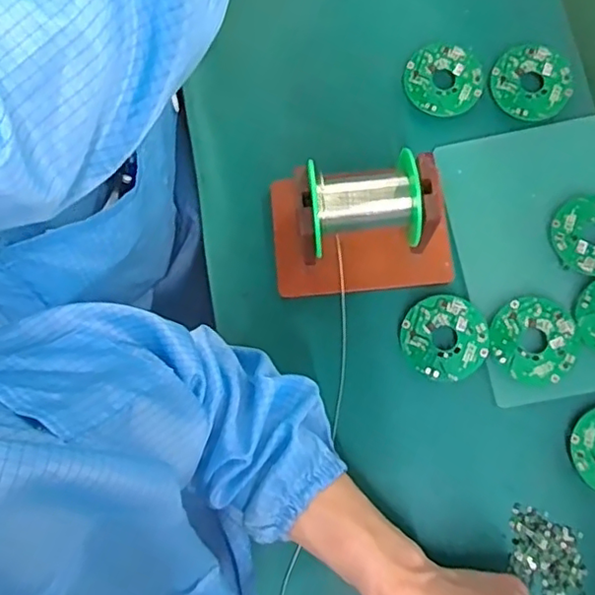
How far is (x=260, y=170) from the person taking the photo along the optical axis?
20.13 inches

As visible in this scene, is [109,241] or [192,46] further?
[109,241]

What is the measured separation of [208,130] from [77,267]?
16.6 centimetres

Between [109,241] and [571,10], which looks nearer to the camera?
[109,241]

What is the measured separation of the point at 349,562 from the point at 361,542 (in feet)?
0.050

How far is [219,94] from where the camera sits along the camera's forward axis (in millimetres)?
514

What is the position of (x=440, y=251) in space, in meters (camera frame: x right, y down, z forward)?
(0.115, -0.037, 0.482)

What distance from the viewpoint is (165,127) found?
1.657ft

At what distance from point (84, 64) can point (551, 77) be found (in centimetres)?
40.3

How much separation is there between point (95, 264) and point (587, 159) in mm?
397

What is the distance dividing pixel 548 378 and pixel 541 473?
7.1cm

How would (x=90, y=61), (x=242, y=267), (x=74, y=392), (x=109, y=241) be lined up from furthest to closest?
(x=242, y=267) > (x=109, y=241) > (x=74, y=392) > (x=90, y=61)

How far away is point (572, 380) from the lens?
1.459 feet

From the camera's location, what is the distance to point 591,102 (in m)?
0.500

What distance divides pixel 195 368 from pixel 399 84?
0.999 ft

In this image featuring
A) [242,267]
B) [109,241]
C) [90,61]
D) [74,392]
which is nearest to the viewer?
[90,61]

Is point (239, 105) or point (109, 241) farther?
point (239, 105)

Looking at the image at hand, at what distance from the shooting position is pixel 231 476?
15.67 inches

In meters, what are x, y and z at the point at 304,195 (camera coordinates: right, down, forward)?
(0.005, -0.070, 0.410)

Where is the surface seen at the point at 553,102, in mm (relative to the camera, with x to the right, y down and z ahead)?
(213, -162, 500)

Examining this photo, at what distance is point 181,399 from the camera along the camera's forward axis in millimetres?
364

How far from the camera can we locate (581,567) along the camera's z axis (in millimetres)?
431

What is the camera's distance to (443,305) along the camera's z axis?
46.4 centimetres
